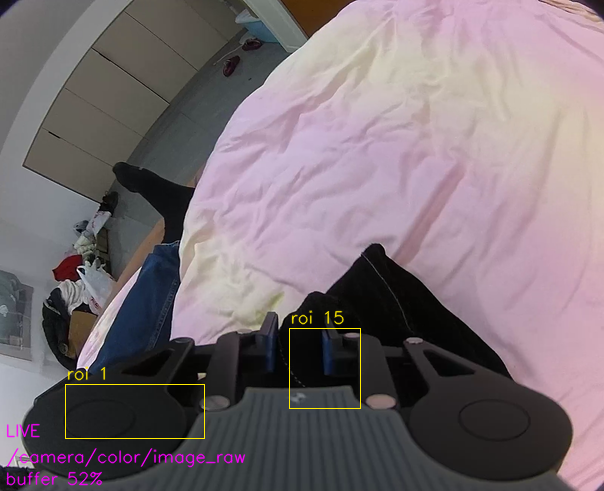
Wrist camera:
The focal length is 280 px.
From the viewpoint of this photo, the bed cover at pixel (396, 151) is 32.6 cm away.
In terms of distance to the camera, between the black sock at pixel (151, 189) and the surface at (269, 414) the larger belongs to the black sock at pixel (151, 189).
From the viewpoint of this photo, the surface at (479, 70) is 28.2 cm away.
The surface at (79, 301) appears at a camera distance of 148.0 cm.
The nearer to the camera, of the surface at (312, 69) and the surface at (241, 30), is the surface at (312, 69).
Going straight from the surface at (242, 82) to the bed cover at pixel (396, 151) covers 197.5 cm.
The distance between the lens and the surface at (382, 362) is 7.5 cm.
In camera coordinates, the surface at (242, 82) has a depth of 183.9 cm.
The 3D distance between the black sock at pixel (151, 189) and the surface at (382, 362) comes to 52.6 cm.
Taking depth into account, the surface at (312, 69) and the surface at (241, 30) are 266.4 cm apart.
